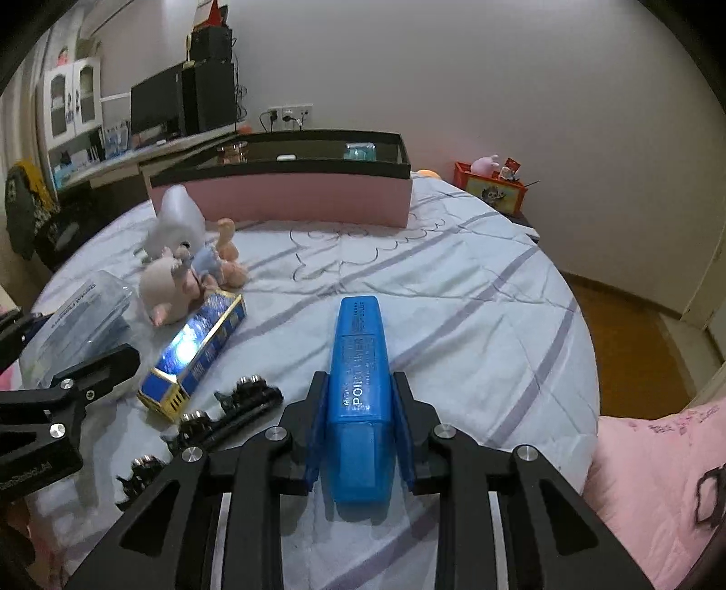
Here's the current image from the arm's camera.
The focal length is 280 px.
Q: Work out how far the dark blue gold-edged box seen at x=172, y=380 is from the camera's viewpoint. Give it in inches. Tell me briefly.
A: Roughly 4.0 inches from the viewpoint.
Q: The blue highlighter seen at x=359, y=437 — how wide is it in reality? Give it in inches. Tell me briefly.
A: Approximately 0.9 inches.
